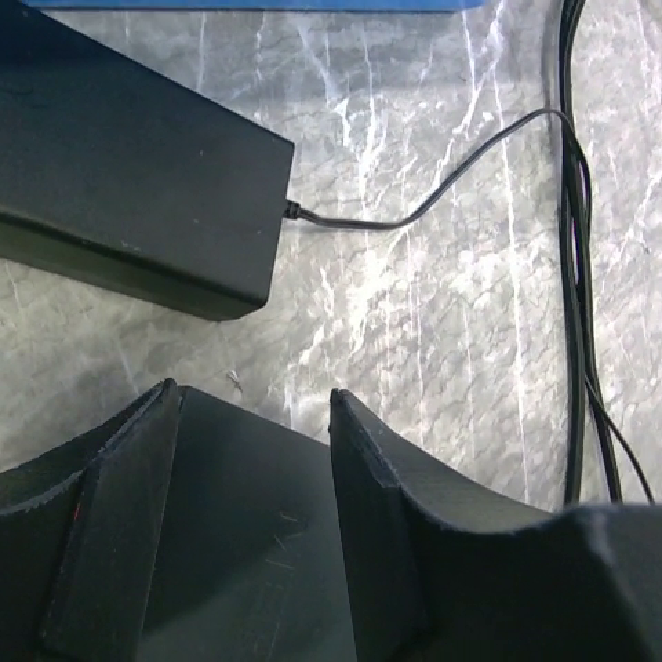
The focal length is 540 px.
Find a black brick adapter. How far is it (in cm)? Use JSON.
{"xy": [69, 179], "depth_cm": 13.6}
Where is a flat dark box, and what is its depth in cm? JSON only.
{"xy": [235, 552], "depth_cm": 16.3}
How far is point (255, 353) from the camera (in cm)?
20.0
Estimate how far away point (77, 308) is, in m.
0.168
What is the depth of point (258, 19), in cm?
21.8
